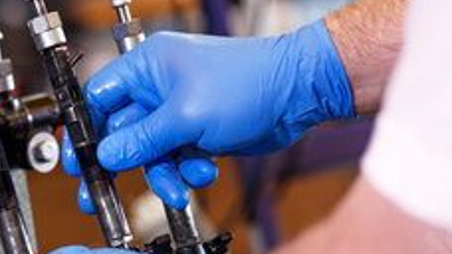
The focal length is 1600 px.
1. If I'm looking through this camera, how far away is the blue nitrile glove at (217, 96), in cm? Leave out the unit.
110.9
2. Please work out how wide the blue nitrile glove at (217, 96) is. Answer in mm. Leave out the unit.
84
